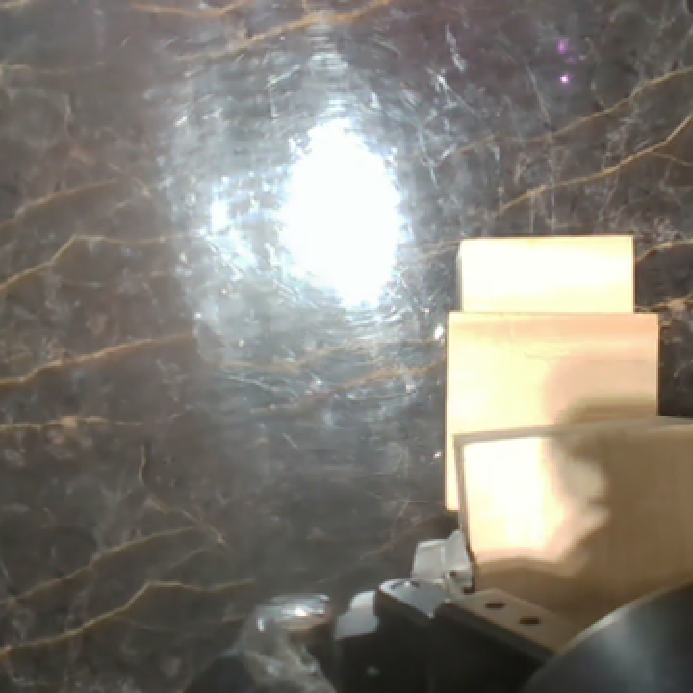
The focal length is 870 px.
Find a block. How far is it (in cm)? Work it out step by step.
Location: (543, 368)
Endpoints: (448, 410), (655, 413)
Span in pixels = sqrt((655 - 448)**2 + (413 - 410)**2) = 207 px
True span ~ 5.8 cm
Distance = focal length * true span / span in pixels = 870 * 5.8 / 207 = 24.4 cm
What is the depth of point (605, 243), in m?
0.30
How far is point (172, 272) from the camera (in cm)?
36.2
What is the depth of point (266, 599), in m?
0.37
